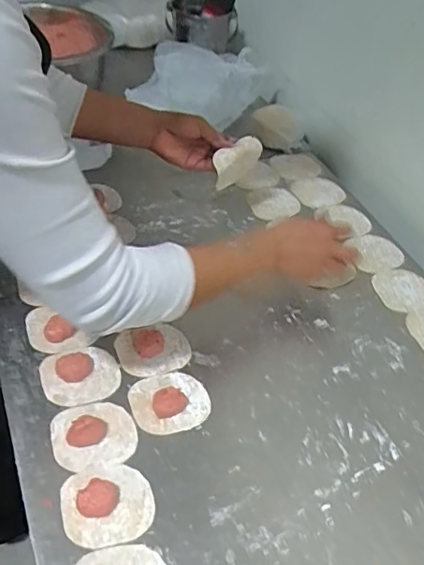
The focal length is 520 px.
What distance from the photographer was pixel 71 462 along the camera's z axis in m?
0.53

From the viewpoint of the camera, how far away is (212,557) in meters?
0.47

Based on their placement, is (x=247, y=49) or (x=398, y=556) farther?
(x=247, y=49)

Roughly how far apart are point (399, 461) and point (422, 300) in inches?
10.45

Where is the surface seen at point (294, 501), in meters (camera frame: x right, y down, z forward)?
(0.084, 0.224, 0.517)

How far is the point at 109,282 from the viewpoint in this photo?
1.591 ft

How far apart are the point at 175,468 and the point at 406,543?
24.2cm

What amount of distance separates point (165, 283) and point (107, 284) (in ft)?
0.20

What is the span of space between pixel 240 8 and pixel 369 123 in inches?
13.62

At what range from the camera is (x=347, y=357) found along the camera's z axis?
658mm

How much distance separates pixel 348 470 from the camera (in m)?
0.55

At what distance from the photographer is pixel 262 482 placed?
1.737 feet

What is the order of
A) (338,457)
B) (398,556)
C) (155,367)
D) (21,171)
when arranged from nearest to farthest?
(21,171)
(398,556)
(338,457)
(155,367)

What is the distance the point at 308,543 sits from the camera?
49.0 centimetres

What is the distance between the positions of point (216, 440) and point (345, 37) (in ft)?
2.89

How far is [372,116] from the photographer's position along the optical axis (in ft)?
3.67

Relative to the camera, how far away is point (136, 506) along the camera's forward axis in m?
0.50

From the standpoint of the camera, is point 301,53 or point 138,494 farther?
point 301,53

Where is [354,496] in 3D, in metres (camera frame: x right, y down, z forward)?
(0.148, 0.222, 0.527)

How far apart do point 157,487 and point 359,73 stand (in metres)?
0.92

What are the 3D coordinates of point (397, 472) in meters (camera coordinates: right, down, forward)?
(0.200, 0.205, 0.547)

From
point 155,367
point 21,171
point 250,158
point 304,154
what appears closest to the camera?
point 21,171

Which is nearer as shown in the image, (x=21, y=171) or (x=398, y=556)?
(x=21, y=171)
